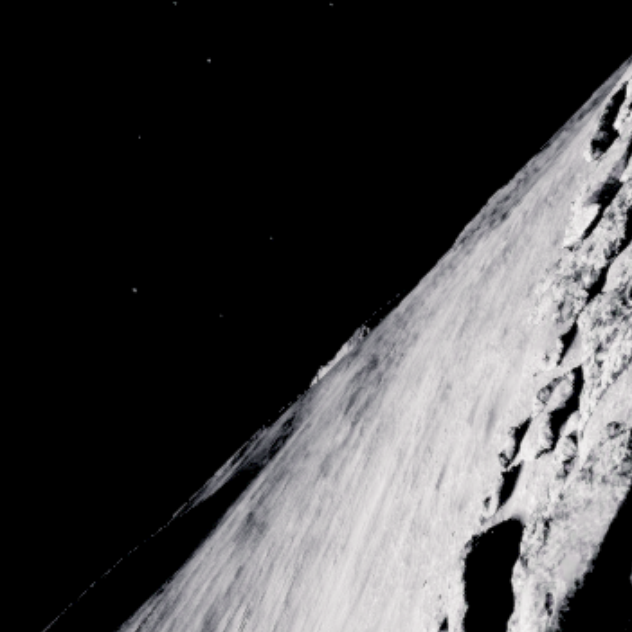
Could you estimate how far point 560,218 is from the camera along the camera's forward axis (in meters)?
12.4

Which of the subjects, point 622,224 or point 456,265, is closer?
point 622,224

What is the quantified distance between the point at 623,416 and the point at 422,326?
1477 inches

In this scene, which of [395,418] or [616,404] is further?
[395,418]

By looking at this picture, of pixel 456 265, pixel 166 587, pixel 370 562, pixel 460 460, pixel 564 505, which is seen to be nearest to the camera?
pixel 564 505

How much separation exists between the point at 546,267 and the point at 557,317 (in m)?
4.52

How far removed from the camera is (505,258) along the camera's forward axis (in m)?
20.8

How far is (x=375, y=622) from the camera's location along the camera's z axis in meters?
9.04

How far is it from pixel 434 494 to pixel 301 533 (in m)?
19.5

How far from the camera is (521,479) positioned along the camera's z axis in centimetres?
575

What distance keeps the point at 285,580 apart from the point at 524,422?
20148mm

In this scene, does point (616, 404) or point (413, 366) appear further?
point (413, 366)

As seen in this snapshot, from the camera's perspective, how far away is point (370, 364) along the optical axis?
5786cm

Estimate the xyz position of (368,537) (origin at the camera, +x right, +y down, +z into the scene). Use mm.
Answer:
(1395, 5667, 14269)

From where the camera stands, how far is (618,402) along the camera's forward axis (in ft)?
10.9

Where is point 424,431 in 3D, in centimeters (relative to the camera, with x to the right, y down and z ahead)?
(294, 308, 1487)

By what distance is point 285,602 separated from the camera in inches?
836

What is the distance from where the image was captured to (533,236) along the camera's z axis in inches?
626

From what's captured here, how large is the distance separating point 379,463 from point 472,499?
12951 mm

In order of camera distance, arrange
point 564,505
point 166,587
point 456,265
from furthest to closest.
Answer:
1. point 166,587
2. point 456,265
3. point 564,505

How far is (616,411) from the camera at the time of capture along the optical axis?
330cm

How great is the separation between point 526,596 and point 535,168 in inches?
2894

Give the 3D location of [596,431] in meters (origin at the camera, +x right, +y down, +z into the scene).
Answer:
(1.84, 0.75, 3.51)
